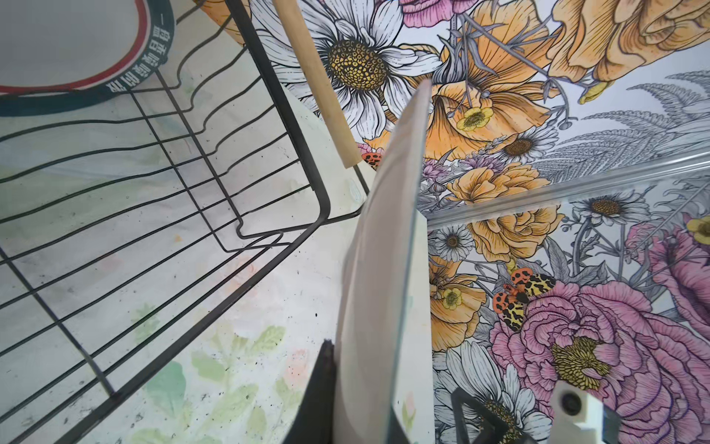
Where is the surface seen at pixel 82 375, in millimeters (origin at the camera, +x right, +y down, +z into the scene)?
(-220, 127, 209)

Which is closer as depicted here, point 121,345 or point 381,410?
point 381,410

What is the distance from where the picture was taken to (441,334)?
736mm

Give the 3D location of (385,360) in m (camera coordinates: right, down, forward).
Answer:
(0.010, 0.033, 0.061)

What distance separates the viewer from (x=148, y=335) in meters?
0.245

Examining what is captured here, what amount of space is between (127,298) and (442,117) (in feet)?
1.785

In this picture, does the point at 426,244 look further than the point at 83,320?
Yes

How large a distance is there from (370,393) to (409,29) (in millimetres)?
437

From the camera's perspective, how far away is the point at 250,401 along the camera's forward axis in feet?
0.993

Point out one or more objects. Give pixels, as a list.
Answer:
- rack [287, 115]

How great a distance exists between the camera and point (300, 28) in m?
0.204

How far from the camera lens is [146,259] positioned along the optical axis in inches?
10.05

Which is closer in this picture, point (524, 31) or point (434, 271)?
point (524, 31)

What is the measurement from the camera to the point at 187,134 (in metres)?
0.308

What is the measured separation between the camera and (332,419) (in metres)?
0.065

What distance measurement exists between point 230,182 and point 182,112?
95 millimetres

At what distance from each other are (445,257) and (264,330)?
25.36 inches

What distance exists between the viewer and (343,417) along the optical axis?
0.204 ft
